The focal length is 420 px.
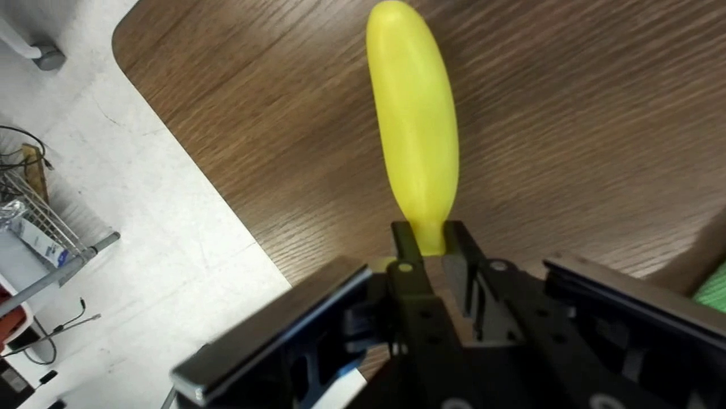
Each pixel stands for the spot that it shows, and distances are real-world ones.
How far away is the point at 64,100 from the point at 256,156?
1.251m

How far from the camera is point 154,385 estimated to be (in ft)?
5.652

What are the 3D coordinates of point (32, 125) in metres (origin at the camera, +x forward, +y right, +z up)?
(1.259, -1.000, 0.244)

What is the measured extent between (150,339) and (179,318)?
210 millimetres

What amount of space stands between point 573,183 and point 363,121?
11.4cm

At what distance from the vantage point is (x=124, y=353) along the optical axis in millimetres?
1673

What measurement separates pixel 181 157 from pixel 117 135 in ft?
0.658

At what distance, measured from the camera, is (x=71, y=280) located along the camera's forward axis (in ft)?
5.085

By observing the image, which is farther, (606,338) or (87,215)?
(87,215)

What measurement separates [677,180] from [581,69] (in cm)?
7.2

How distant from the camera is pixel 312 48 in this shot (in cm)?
21.9

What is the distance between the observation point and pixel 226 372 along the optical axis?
85 mm

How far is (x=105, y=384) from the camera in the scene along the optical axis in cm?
181.1

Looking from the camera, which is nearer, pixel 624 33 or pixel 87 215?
pixel 624 33

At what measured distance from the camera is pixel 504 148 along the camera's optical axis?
8.48 inches

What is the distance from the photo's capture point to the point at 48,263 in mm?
1275

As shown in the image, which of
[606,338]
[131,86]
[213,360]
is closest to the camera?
[213,360]

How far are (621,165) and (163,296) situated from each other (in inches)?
60.78

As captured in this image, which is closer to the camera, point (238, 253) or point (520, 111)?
point (520, 111)

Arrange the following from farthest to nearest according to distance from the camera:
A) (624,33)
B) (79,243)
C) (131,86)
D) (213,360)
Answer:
(79,243), (131,86), (624,33), (213,360)

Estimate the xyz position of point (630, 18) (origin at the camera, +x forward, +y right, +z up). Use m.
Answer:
(0.177, 0.114, 0.080)

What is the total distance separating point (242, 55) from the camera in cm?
23.0

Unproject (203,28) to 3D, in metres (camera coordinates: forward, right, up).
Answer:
(0.229, -0.088, 0.097)
